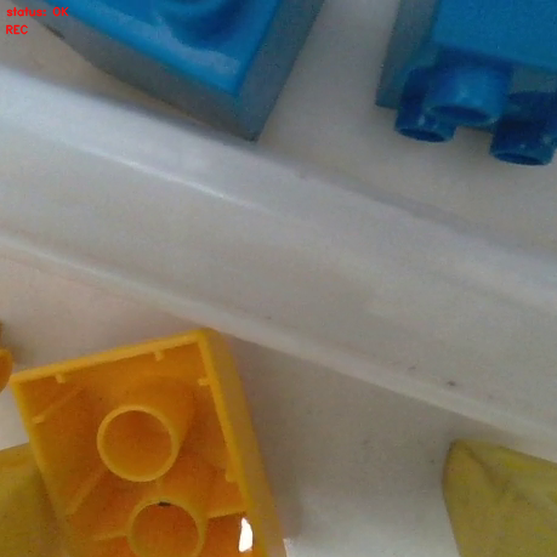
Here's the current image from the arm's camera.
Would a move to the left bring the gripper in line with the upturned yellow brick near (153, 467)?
Yes
